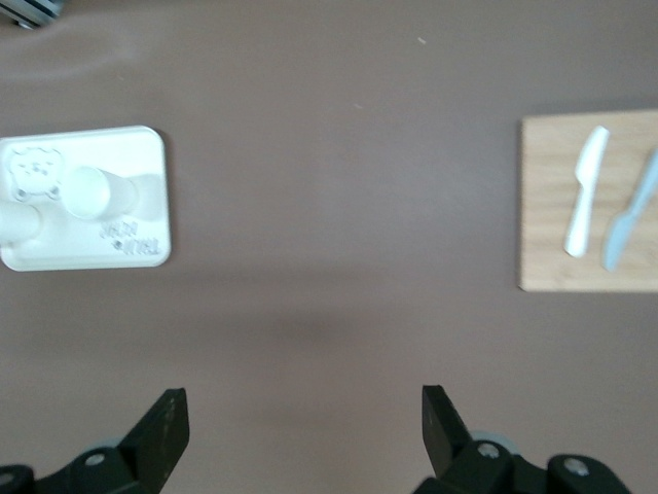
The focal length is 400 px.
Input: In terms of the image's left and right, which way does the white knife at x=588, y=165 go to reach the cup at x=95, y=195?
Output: Left.
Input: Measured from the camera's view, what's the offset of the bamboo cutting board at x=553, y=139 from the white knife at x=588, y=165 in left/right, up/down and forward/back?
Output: 4.4 cm to the left / 3.6 cm up / 0.5 cm forward.
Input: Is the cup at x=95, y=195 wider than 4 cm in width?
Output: Yes.
